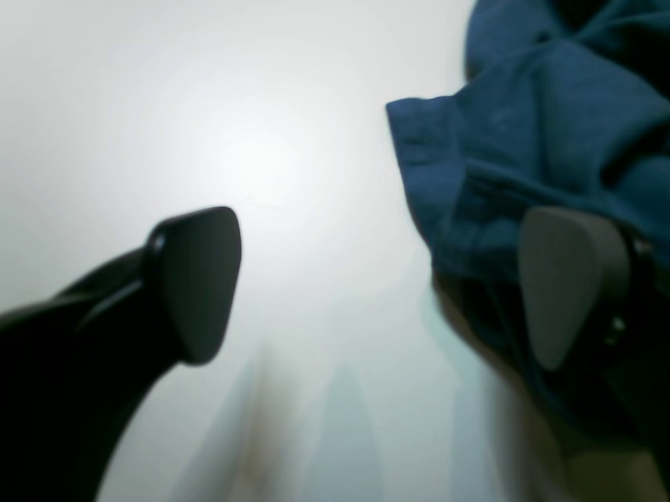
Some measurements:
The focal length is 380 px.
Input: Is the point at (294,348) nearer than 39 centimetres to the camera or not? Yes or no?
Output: yes
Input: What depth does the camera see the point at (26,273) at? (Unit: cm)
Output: roughly 18.3 centimetres
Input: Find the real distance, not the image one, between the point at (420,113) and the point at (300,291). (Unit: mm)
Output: roughly 105 millimetres
